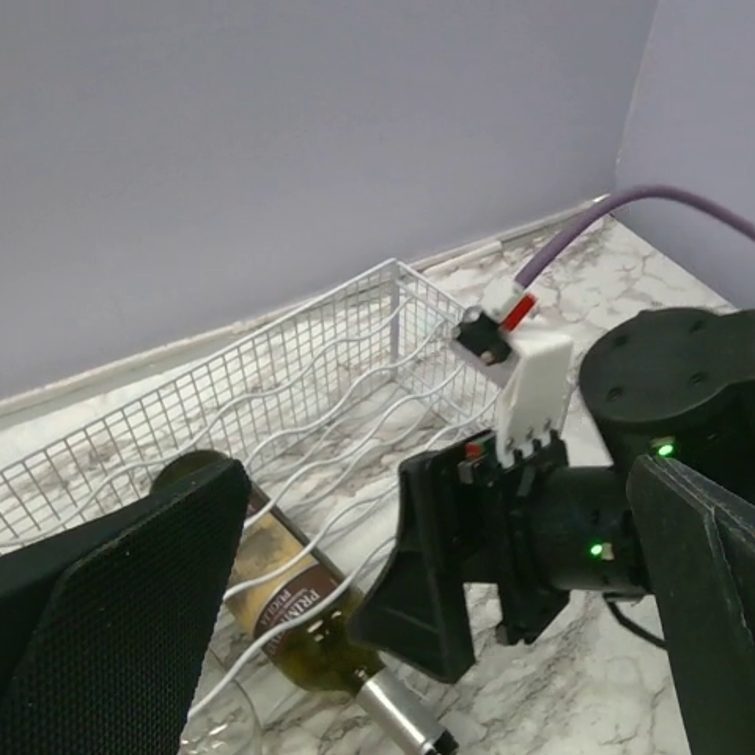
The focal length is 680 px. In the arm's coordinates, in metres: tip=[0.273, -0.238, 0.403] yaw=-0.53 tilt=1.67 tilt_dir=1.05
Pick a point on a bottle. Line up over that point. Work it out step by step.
Bottle: pixel (316, 656)
Spot straight below the gripper: below the picture
Error right in the picture ~ -0.060 m
Error up in the picture ~ 0.099 m
Picture right, in the arm's axes = (cos(yaw), sin(yaw)) = (cos(-0.53), sin(-0.53)) = (0.863, -0.506)
Picture up, in the arm's axes = (-sin(yaw), cos(yaw)) = (0.506, 0.863)
Move = error right * picture right + error up * picture up = -0.060 * (0.863, -0.506) + 0.099 * (0.506, 0.863) = (-0.002, 0.116) m
Goal = tip + move = (0.273, -0.238) + (-0.002, 0.116) = (0.271, -0.122) m
Distance to move = sqrt((-0.002)**2 + 0.116**2) = 0.116 m
Already lined up (within 0.02 m)? 0.116 >= 0.02, so no
